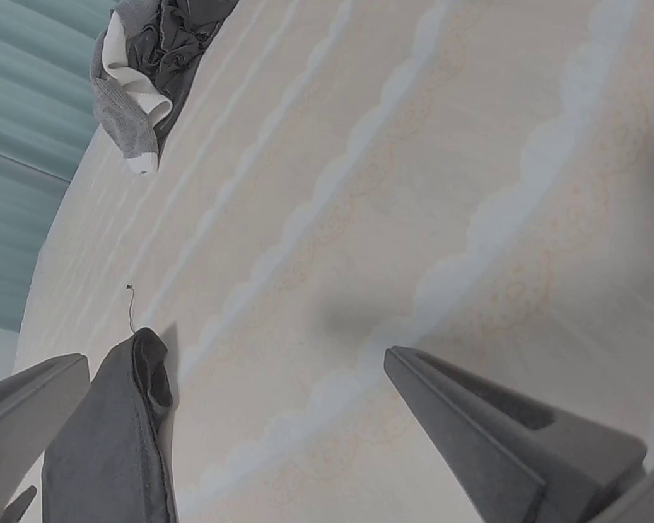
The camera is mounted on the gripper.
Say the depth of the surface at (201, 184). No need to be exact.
10 inches.

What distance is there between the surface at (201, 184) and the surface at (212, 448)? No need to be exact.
8 inches.

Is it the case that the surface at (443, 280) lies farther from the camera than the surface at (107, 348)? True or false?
False.

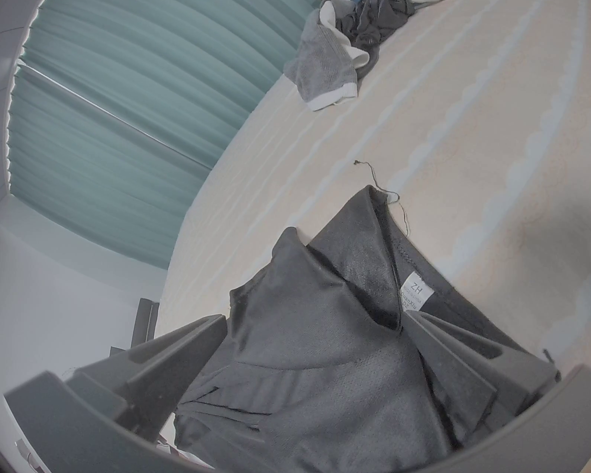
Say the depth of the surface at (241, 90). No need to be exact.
47 inches.

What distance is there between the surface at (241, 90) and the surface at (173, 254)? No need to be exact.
50 inches.

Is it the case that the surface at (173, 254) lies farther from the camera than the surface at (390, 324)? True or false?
True.

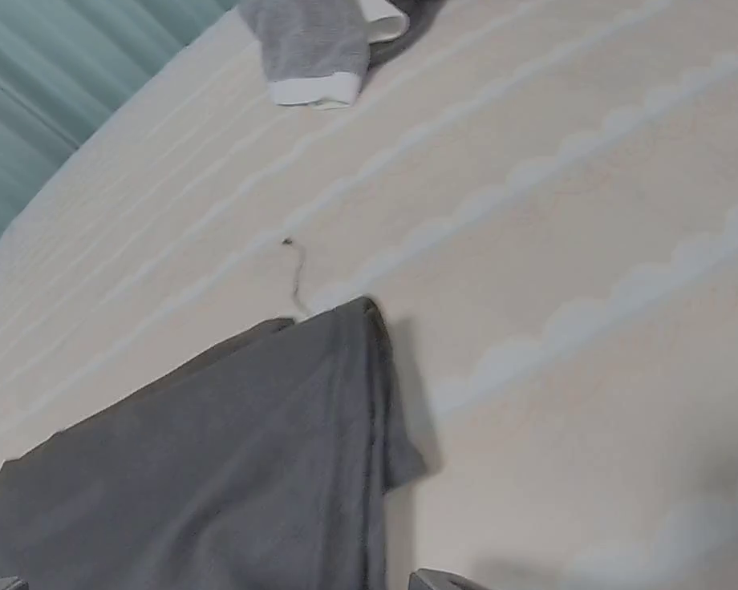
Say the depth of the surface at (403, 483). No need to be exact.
5 inches.

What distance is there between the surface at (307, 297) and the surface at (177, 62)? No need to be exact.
40 inches.

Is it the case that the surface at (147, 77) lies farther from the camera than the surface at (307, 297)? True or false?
True.

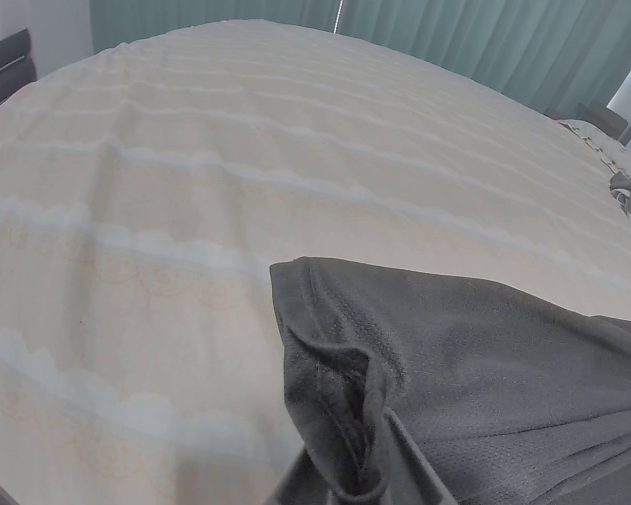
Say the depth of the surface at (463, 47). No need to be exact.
42 inches.

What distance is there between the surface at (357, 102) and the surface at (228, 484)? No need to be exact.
14 inches.

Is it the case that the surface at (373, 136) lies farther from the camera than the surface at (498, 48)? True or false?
False.

